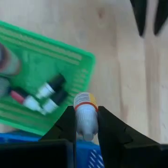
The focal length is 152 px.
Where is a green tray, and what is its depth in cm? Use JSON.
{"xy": [76, 60], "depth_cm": 21.2}
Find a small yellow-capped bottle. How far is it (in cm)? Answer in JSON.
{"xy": [85, 112], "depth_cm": 9.4}
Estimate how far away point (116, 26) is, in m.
0.247
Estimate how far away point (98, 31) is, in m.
0.243
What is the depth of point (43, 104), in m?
0.227
